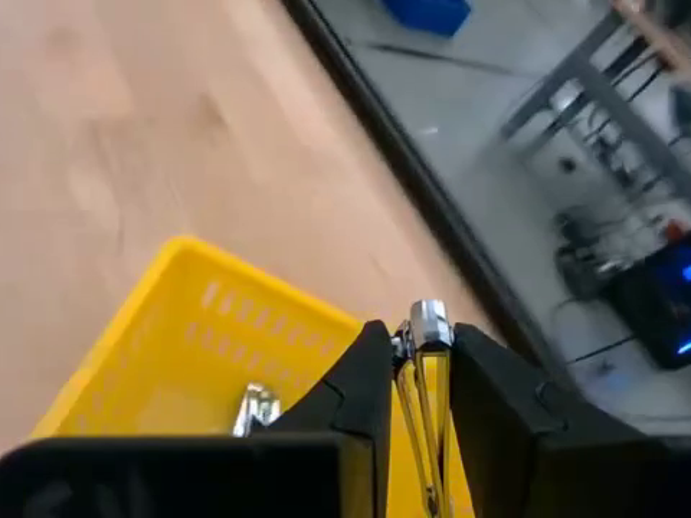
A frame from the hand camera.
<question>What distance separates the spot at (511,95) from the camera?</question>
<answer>Roughly 297.3 cm.</answer>
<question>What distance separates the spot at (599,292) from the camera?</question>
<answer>Roughly 209.7 cm.</answer>
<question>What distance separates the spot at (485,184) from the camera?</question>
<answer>Roughly 217.5 cm.</answer>
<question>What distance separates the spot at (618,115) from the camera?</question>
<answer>Roughly 235.7 cm.</answer>
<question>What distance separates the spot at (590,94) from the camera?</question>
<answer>Roughly 245.2 cm.</answer>
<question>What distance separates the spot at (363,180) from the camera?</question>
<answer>Roughly 32.5 cm.</answer>
